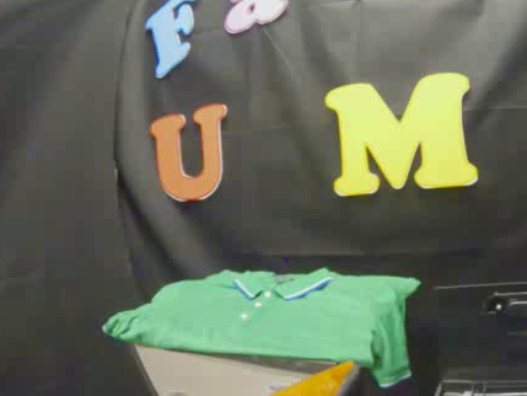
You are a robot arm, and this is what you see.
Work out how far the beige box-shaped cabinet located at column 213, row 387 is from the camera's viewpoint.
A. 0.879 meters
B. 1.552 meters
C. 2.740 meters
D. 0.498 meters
D. 0.498 meters
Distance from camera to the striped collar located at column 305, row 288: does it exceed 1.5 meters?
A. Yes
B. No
B. No
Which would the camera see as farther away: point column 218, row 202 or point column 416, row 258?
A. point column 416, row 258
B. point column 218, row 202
B. point column 218, row 202
